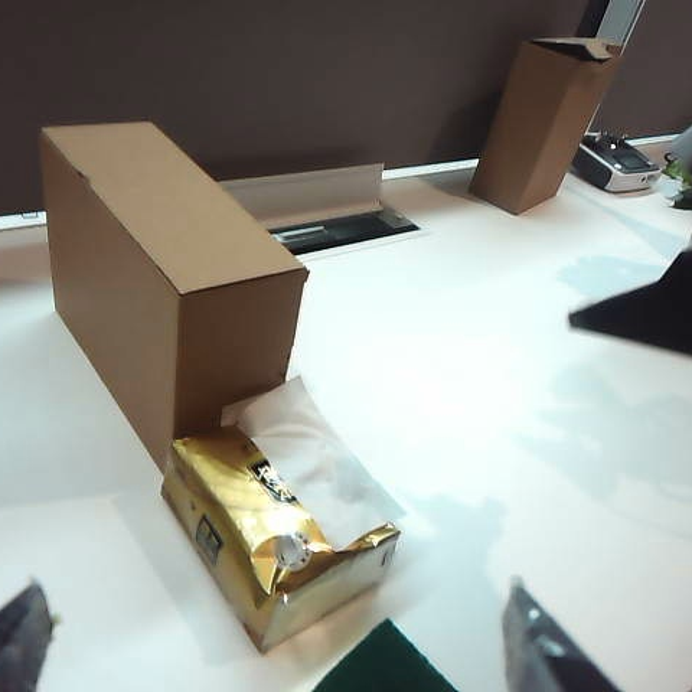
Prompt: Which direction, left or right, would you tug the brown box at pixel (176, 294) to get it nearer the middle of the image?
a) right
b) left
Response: a) right

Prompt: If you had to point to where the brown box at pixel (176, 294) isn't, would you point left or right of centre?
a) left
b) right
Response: b) right

